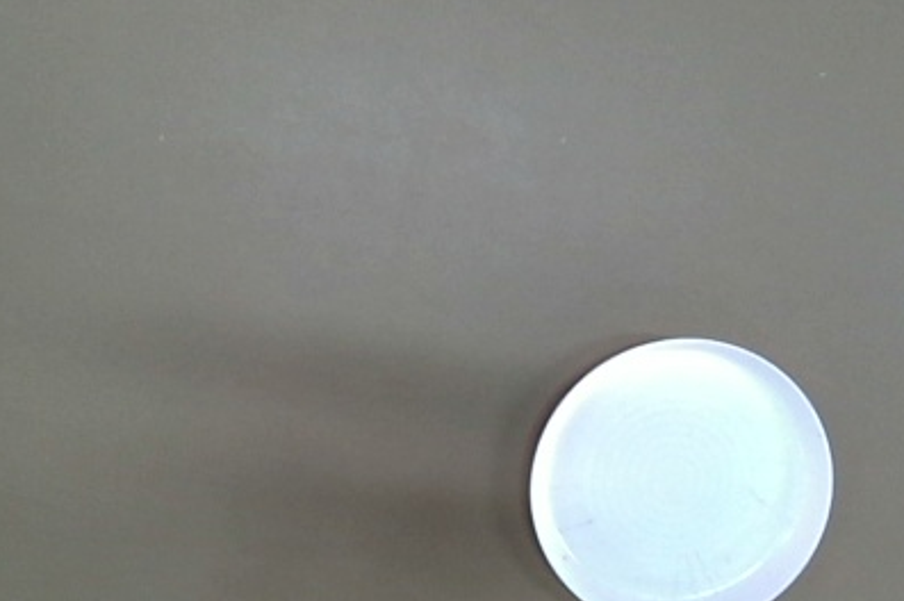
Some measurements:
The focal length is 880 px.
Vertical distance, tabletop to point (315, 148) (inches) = 0.0
